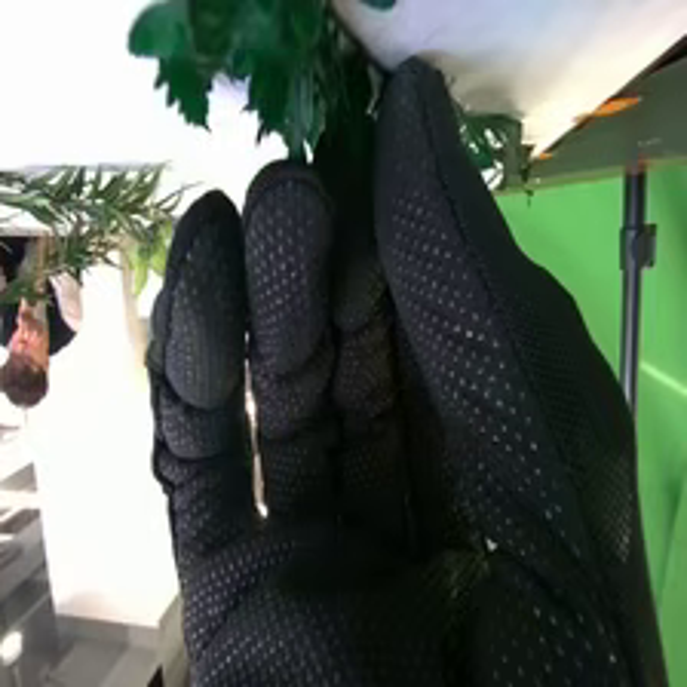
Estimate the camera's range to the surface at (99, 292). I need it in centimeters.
Somewhere near 265 cm.
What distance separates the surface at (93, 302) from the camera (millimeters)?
Approximately 2657 mm.
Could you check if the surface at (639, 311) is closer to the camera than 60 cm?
yes
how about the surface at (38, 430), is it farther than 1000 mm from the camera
yes
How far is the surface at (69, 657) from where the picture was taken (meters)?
2.94 m.
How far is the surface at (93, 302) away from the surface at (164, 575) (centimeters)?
Around 134 cm, point to point.
